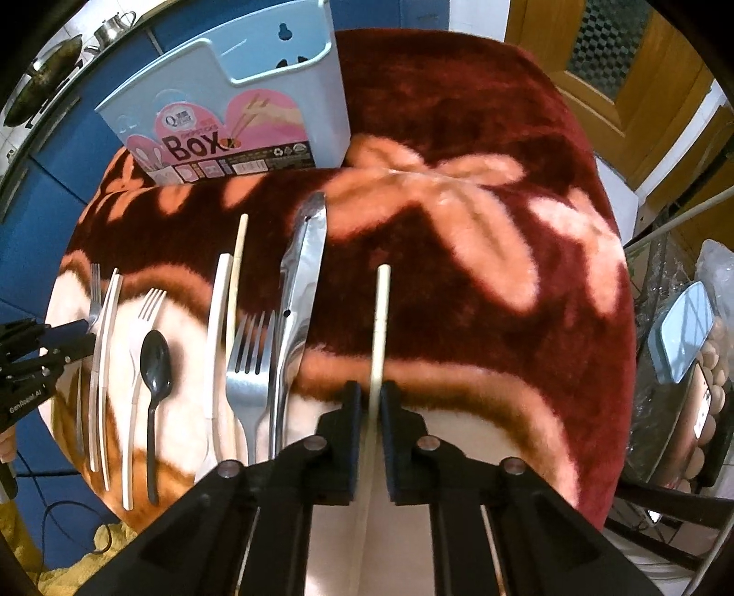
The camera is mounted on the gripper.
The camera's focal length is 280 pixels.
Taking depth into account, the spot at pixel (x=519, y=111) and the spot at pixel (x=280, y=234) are 0.211 m apart.
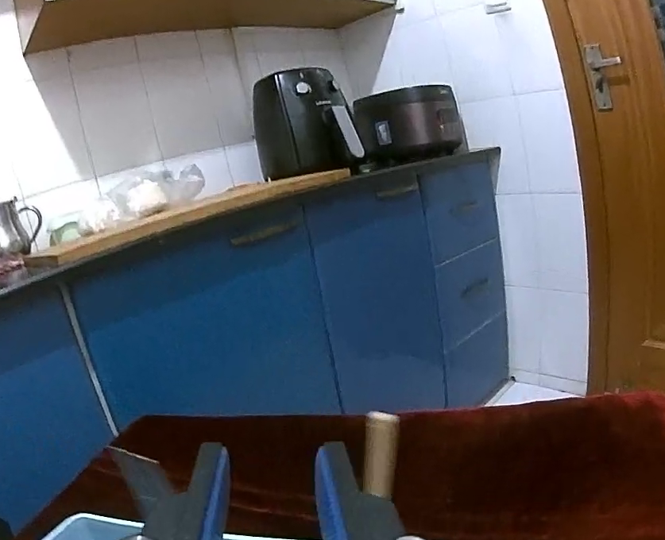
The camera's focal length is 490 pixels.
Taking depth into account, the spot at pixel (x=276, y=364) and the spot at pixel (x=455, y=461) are 0.578 m apart.
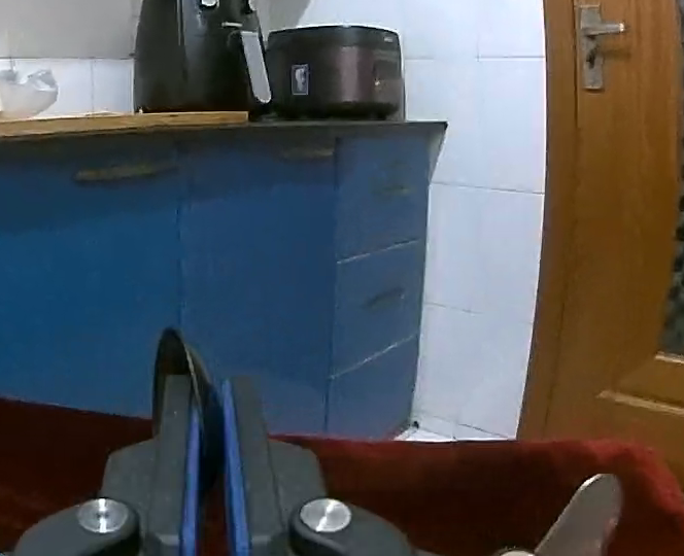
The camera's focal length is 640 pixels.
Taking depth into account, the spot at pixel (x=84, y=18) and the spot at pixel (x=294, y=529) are 1.362 m apart.
